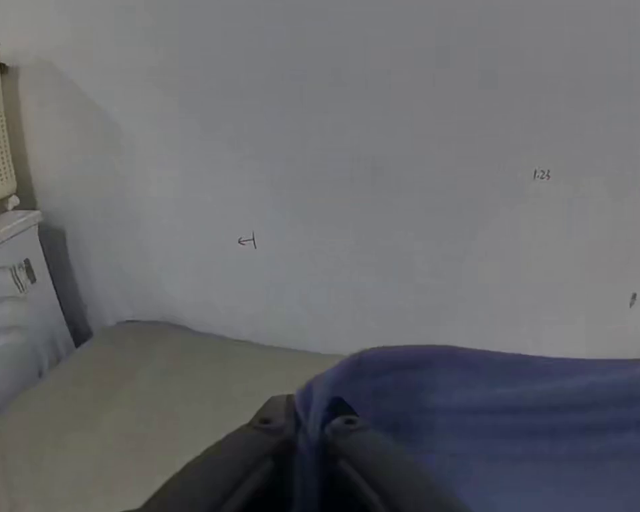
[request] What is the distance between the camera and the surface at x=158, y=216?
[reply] 90.2cm
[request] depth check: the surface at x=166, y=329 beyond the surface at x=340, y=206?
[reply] Yes
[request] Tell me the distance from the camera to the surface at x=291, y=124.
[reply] 75.1cm
